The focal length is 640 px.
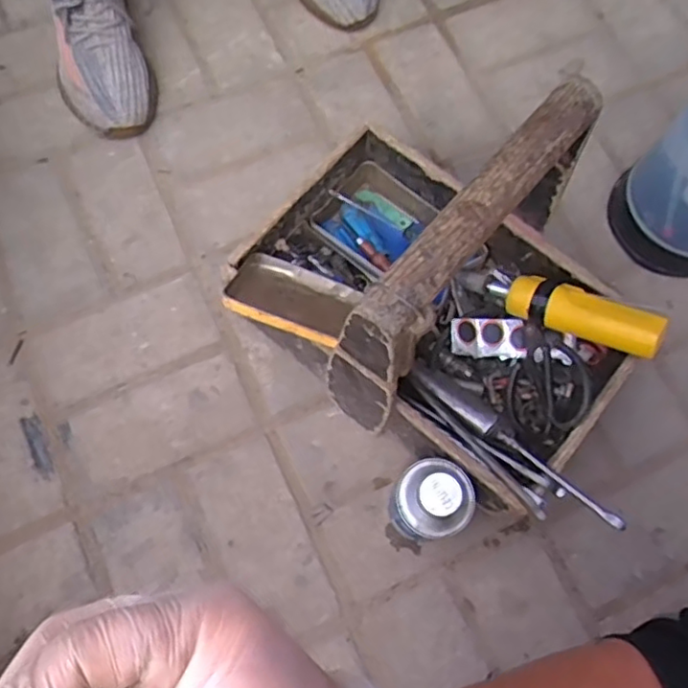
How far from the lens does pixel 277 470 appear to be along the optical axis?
0.636m

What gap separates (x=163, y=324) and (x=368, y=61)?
1.337 ft

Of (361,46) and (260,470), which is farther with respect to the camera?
(361,46)

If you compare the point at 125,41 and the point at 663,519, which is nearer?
the point at 663,519

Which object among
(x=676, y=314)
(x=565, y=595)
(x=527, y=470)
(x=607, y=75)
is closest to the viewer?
(x=527, y=470)

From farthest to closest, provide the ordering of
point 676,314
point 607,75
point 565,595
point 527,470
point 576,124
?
1. point 607,75
2. point 676,314
3. point 565,595
4. point 527,470
5. point 576,124

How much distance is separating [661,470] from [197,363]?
0.492 m

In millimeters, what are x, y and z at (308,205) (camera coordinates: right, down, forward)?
(-36, -140, 648)

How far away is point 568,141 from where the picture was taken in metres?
0.439

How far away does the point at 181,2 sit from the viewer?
80.8 cm

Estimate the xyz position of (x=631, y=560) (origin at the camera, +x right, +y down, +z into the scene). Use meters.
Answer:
(0.279, 0.209, 0.621)

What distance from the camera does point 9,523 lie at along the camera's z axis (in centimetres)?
60.9

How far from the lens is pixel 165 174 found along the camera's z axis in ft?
2.401

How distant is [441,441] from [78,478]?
0.358 meters

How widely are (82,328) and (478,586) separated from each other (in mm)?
479

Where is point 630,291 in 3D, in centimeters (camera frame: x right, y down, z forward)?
(32.5, -5.9, 72.5)

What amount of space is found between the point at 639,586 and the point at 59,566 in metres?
0.549

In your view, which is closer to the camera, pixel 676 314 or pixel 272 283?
pixel 272 283

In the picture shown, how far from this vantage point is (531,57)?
0.790m

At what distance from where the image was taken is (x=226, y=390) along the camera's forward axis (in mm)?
666

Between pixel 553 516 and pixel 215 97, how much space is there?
60.8cm

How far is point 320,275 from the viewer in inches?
24.80

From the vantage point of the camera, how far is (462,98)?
785 millimetres
